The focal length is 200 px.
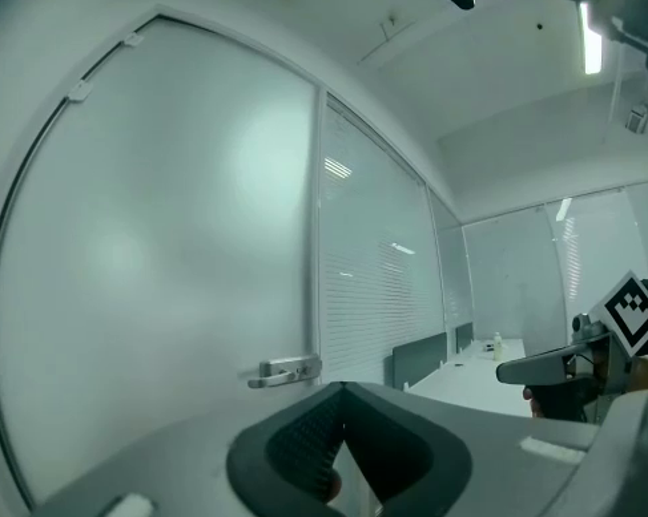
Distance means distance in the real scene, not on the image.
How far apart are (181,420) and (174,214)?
500mm

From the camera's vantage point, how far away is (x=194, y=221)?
479mm

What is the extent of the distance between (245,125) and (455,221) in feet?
7.87

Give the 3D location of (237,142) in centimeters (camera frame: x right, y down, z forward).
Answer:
(-28.3, -37.9, 59.6)

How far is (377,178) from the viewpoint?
110.3 cm

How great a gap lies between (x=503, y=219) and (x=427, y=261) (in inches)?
64.96

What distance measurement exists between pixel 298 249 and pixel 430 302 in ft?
3.42

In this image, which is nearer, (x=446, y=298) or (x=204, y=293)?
(x=204, y=293)

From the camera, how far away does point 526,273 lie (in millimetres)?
1605

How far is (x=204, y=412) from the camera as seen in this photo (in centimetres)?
37.1

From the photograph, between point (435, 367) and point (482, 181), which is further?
point (482, 181)

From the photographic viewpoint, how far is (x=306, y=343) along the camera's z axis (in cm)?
60.7

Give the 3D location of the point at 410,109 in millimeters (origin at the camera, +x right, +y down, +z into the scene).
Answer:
(974, -1812, 1998)

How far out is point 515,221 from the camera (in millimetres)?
1791

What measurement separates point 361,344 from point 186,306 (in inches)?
24.59

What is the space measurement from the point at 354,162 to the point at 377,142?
1.320 ft

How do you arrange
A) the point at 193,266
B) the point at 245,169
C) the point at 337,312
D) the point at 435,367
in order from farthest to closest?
1. the point at 435,367
2. the point at 337,312
3. the point at 245,169
4. the point at 193,266

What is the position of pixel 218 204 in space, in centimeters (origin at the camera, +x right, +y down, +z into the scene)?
(-29.2, -15.6, 52.9)

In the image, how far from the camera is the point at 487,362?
39.96 inches

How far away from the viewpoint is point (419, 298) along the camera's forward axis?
1135 millimetres

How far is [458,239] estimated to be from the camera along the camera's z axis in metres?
2.05

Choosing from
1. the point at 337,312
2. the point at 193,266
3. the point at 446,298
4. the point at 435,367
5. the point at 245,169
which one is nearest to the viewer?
the point at 193,266

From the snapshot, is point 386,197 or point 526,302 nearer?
point 386,197
